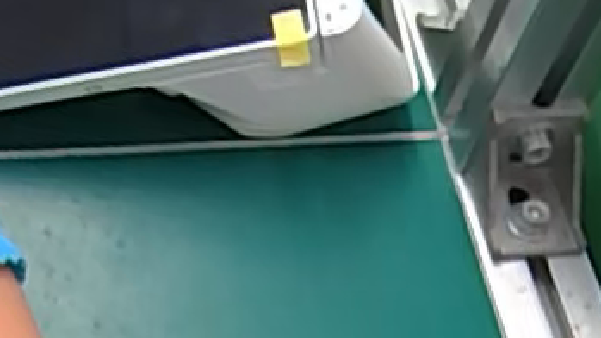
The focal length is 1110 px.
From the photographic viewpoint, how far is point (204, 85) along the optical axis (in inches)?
15.19

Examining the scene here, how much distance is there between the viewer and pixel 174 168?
0.42 metres

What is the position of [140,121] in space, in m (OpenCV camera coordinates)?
(-0.059, -0.017, 0.405)

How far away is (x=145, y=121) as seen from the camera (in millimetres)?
404

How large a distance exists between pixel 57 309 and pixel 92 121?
0.07m

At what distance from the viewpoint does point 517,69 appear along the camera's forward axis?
1.283ft

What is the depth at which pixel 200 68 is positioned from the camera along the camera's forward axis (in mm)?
378

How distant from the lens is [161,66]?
0.38 metres

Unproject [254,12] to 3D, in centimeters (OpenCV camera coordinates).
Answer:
(-1.6, -5.4, 38.7)

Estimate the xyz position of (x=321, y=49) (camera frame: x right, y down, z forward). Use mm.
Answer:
(7, -41, 381)

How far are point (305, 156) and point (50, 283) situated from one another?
11.0 centimetres

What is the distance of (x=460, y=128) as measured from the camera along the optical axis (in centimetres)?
43.7

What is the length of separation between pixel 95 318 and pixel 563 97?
182mm

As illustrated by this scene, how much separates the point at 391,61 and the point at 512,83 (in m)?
0.04

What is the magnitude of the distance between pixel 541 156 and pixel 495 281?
48 millimetres

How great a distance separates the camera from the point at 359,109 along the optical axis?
0.41 metres

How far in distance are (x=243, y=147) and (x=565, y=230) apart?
0.12 m

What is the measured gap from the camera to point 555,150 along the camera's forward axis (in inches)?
16.52
